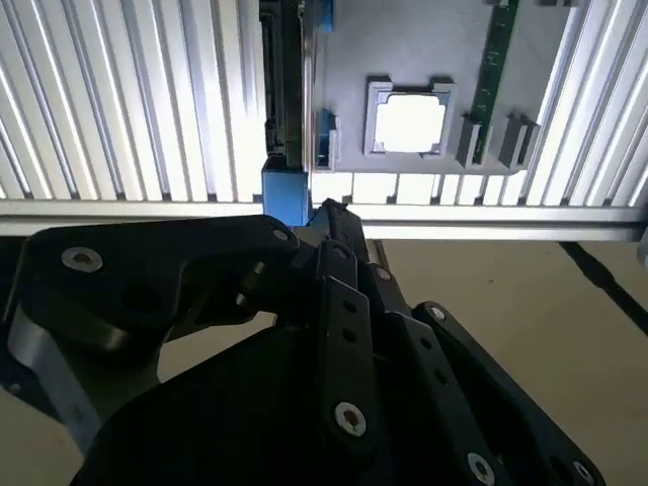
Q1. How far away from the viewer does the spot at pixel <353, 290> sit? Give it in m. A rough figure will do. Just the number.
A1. 0.10

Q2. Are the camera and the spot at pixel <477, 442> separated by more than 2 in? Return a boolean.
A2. true

